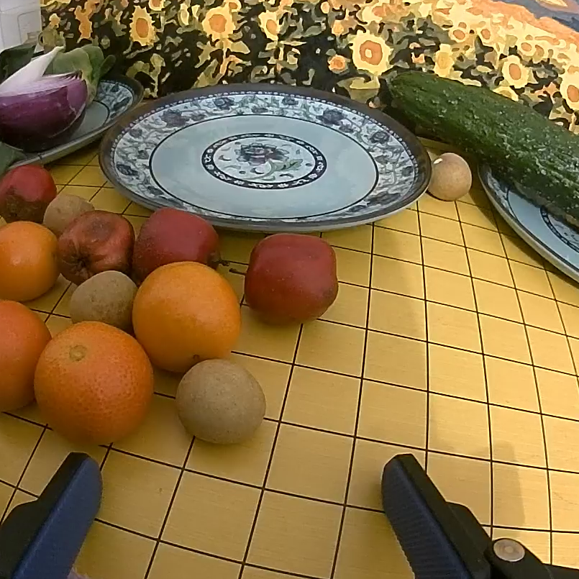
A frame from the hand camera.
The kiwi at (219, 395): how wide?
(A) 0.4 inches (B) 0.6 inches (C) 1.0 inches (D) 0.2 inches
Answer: C
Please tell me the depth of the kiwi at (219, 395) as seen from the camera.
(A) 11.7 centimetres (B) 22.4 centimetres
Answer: A
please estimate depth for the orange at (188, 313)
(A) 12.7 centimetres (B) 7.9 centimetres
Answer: A
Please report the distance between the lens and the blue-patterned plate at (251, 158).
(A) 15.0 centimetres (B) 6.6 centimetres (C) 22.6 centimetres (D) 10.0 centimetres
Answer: C
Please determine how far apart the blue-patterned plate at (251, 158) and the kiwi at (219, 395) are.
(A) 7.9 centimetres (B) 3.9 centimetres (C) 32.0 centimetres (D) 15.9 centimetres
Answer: D
